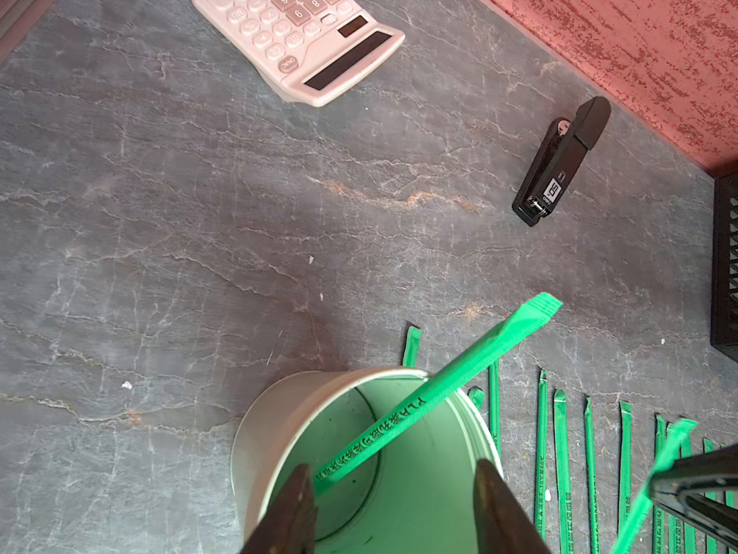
Between the surface at (365, 229) and the held straw at (633, 517), the distance is 37.1 cm.
The held straw at (633, 517) lies at roughly 37.5 cm from the camera.
The photo places the surface at (365, 229) at a depth of 33.8 cm.
Of the surface at (435, 307) and the surface at (202, 548), the one farther from the camera is the surface at (435, 307).
The surface at (127, 201) is at a depth of 27.9 cm.
Of the surface at (110, 180) and the surface at (484, 221), the one in front from the camera's view is the surface at (110, 180).
The surface at (616, 67) sits 49.7 cm from the camera.
